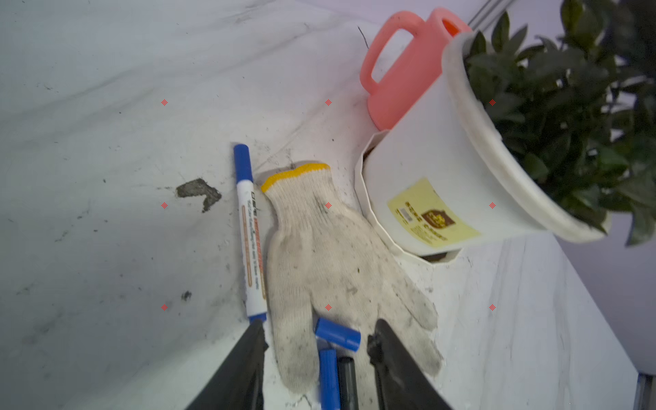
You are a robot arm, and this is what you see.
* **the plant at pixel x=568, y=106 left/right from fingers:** right by 140 millimeters
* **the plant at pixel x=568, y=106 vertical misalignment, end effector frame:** up by 74 millimeters
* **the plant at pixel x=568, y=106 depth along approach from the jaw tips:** 75 millimeters
